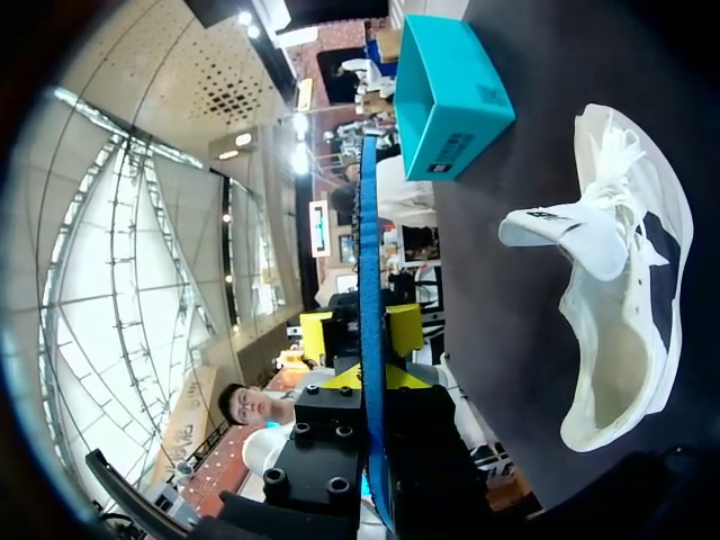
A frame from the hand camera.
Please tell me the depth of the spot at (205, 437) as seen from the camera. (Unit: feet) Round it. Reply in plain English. Depth: 10 ft.
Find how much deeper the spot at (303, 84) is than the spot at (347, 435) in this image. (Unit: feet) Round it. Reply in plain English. Roughly 14 ft farther from the camera.
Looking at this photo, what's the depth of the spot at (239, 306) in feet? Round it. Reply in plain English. About 17 ft.
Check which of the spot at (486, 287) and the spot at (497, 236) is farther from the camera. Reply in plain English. Farther: the spot at (486, 287)
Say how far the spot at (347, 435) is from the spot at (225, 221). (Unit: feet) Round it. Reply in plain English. 21 ft or so.
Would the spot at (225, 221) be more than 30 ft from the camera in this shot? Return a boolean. false
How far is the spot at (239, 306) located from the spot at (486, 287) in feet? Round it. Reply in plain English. About 20 ft.
